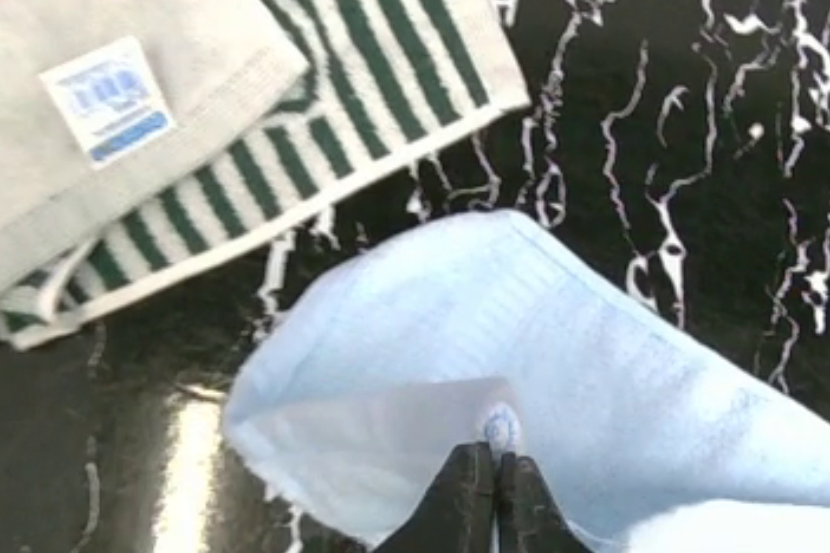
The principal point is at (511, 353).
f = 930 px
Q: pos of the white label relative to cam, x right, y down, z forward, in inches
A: [-5.7, -3.6, 12.9]
